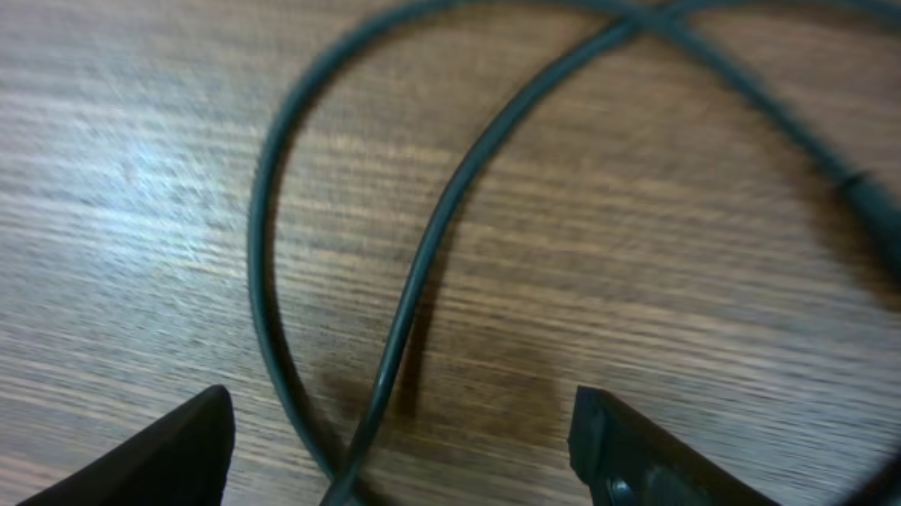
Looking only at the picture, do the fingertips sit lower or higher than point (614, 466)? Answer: Higher.
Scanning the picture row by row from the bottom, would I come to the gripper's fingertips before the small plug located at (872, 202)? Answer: Yes.
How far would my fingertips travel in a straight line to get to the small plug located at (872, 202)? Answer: 0.105 m.
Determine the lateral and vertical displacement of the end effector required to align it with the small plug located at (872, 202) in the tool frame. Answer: Right by 0.096 m, then up by 0.034 m.
